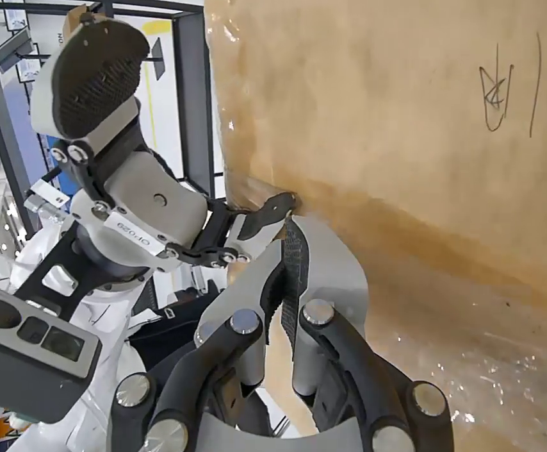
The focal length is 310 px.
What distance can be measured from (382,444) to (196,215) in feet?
0.52

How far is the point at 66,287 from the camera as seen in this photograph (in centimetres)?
20.3

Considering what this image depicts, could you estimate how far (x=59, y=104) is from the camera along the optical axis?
120 mm

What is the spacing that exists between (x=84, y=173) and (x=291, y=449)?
0.15 metres

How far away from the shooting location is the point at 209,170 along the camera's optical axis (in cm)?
132.3

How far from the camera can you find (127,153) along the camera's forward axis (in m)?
0.17

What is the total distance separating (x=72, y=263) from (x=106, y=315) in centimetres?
9.2

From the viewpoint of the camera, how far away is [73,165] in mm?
151

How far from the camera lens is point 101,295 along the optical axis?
0.25 m

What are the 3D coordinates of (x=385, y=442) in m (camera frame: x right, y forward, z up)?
(0.021, 0.057, -0.043)

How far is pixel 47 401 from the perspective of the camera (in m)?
0.13

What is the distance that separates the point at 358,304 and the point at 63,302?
0.642 ft

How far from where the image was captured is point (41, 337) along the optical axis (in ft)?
0.45

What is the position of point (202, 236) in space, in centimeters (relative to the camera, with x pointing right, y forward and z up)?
(-4.7, 19.2, -0.8)

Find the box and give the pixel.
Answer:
(440, 65)
